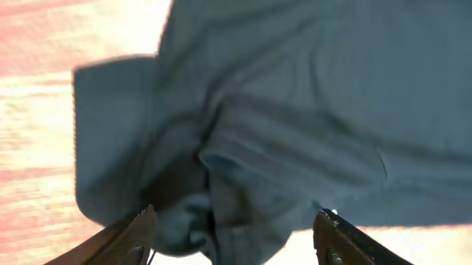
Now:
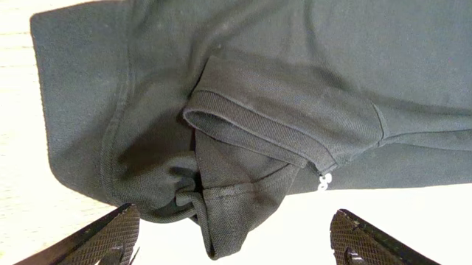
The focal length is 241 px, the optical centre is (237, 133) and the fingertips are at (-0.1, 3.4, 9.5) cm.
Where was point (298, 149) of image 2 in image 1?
[303, 190]
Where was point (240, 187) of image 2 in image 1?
[248, 226]
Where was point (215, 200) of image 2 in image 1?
[226, 238]
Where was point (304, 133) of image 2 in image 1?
[309, 175]
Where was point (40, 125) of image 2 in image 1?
[70, 162]
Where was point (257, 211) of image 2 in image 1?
[265, 249]
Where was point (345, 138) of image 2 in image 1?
[349, 179]
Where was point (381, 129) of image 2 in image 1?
[384, 171]
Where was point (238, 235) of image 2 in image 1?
out of view
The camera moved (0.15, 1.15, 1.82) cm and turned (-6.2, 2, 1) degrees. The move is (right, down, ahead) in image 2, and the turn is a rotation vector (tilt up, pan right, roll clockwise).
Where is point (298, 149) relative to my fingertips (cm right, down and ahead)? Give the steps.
Match in image 1: (303, 190)
Lens distortion: small
With the camera's turn undone = (303, 190) rotated by (6.2, -2, -1) degrees = (294, 162)
Disparity in y = 162 - 149 = 13 px
Pixels from centre = 162 - 133 = 29 px
Depth = (focal length × move down - pixels from centre × move ahead) / disparity = (241 × 1.15 - 29 × 1.82) / 13 = (277.15 - 52.78) / 13 = 224.37 / 13 = 17.3 cm
Right of the camera = (x - centre x) × depth / focal length = (298 - 237) × 17.3 / 241 = 4.4 cm
Down from the camera = (y - centre y) × depth / focal length = (149 - 133) × 17.3 / 241 = 1.1 cm
Offset = (right, down, depth) - fingertips = (4.4, 1.1, 17.3) - (-0.1, 3.4, 9.5) = (4.5, -2.3, 7.8) cm
Between the fingers? no
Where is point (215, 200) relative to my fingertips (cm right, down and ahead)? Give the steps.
Match in image 1: (226, 238)
Lens distortion: small
With the camera's turn undone = (226, 238) rotated by (6.2, -2, -1) degrees = (220, 209)
Disparity in y = 209 - 200 = 9 px, too small to triangulate
Depth ≈ 17.0 cm
Right of the camera = (x - centre x) × depth / focal length = (215 - 237) × 17.0 / 241 = -1.6 cm
Down from the camera = (y - centre y) × depth / focal length = (200 - 133) × 17.0 / 241 = 4.7 cm
Offset = (right, down, depth) - fingertips = (-1.6, 4.7, 17.0) - (-0.1, 3.4, 9.5) = (-1.5, 1.3, 7.5) cm
Between the fingers? no
